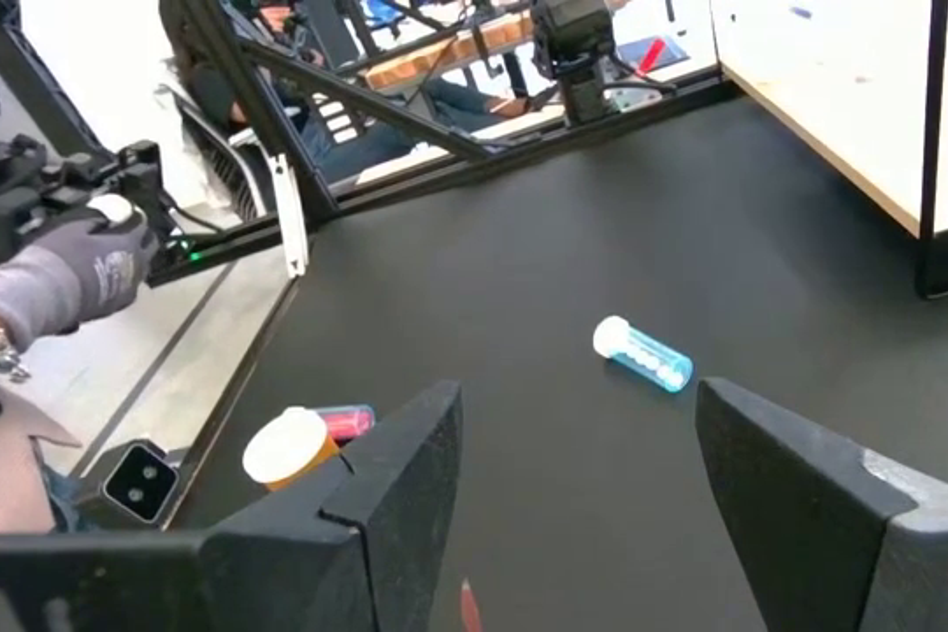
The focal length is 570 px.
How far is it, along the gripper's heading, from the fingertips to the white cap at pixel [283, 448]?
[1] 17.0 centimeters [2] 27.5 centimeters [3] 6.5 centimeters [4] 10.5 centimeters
[1]
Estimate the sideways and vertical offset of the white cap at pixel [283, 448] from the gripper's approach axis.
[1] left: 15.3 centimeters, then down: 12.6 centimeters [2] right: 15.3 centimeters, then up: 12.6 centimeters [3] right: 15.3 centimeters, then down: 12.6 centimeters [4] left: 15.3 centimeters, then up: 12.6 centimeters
[1]
